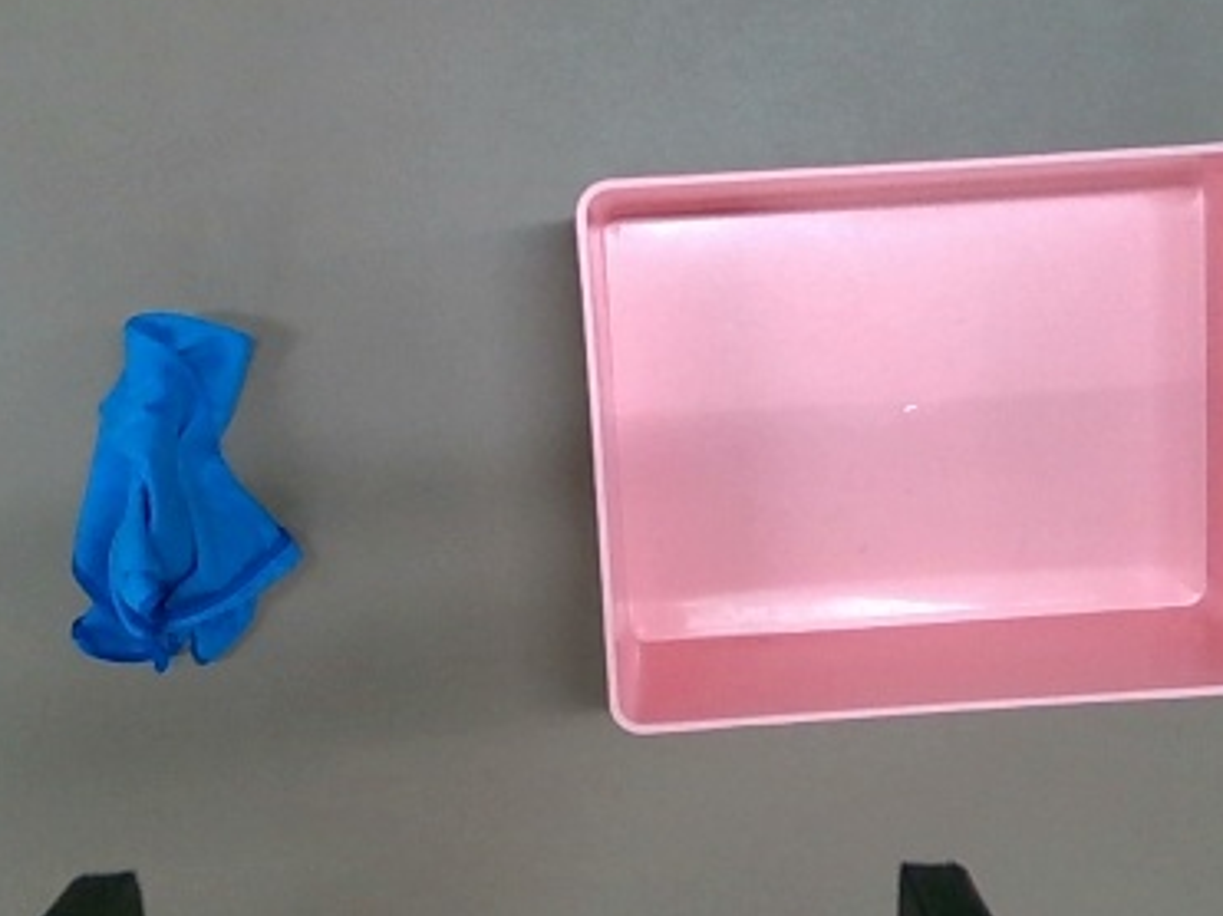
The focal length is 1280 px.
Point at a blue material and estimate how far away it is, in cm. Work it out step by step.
Location: (179, 551)
Edge pixels: (162, 671), (230, 332)
Apparent size = sqrt((230 - 162)^2 + (671 - 332)^2) = 346 px
True size: about 17.5 cm
Distance from the camera = focal length * true size / apparent size = 1280 * 17.5 / 346 = 64.7 cm
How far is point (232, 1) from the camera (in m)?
0.607
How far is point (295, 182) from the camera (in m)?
0.619
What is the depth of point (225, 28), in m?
0.609
